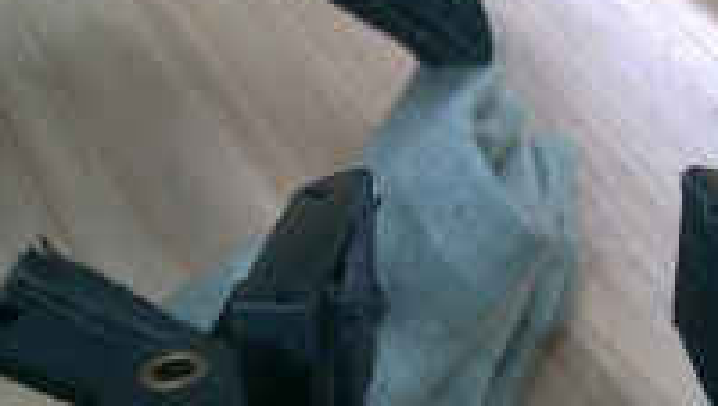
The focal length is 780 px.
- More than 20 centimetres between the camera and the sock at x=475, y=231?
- no
